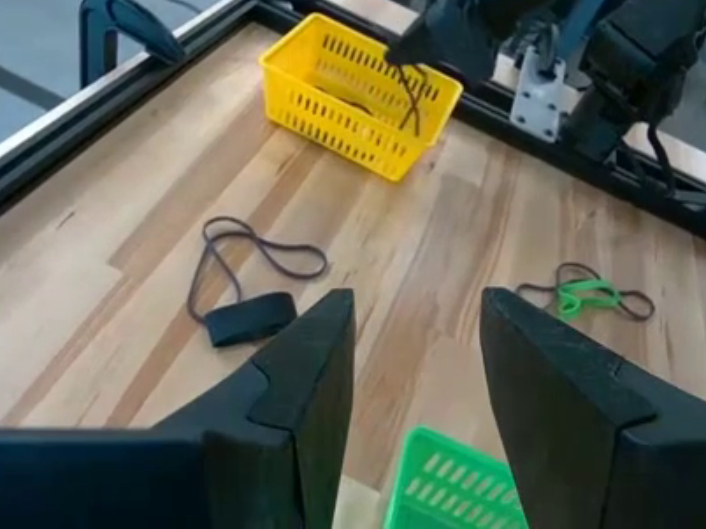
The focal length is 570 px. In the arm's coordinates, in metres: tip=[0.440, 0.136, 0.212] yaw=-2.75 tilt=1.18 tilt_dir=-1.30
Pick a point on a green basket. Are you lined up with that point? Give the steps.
Green basket: pixel (457, 491)
Spot straight below the gripper: below the image
Error right in the image: about 0.090 m
Error up in the image: about 0.047 m
Image right, in the arm's axes = (cos(yaw), sin(yaw)) = (cos(-2.75), sin(-2.75)) = (-0.924, -0.382)
Image up, in the arm's axes = (-sin(yaw), cos(yaw)) = (0.382, -0.924)
Move = error right * image right + error up * image up = 0.090 * (-0.924, -0.382) + 0.047 * (0.382, -0.924) = (-0.065, -0.078) m
New position = tip + move = (0.440, 0.136) + (-0.065, -0.078) = (0.375, 0.058) m
Distance to move = sqrt((-0.065)^2 + (-0.078)^2) = 0.102 m
Lined up (within 0.02 m)? 0.102 >= 0.02, so no
